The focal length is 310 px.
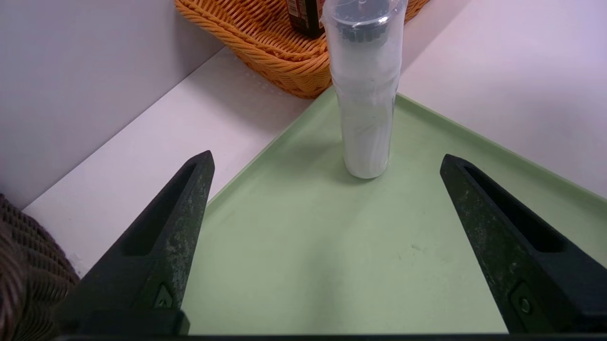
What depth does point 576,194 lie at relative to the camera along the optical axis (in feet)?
0.744

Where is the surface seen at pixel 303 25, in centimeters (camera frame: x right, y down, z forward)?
(0.1, -16.4, 33.8)

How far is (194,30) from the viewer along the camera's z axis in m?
0.347

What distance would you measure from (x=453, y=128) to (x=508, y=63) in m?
0.105

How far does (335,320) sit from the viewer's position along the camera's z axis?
21.7 cm

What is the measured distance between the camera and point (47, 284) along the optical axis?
8.23 inches

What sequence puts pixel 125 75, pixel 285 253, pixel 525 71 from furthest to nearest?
pixel 125 75, pixel 525 71, pixel 285 253

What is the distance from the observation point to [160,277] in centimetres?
7.3

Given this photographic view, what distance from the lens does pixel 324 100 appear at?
310mm

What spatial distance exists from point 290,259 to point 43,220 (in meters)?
0.267

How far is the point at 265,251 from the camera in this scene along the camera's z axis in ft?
0.824

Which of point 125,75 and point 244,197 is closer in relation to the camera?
point 244,197

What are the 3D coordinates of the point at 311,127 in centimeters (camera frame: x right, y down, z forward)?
(0.9, -4.5, 30.3)

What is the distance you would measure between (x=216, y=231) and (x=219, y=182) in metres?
0.050

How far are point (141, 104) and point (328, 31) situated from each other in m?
0.279

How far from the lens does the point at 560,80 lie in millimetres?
281

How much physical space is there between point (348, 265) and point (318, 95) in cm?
17.3

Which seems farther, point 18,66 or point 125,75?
point 125,75

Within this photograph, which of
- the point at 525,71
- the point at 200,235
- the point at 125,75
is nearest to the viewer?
the point at 200,235

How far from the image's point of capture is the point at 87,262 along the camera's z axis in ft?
0.911

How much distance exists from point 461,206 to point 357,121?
104mm

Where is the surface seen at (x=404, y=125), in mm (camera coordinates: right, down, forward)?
(95, -44, 286)
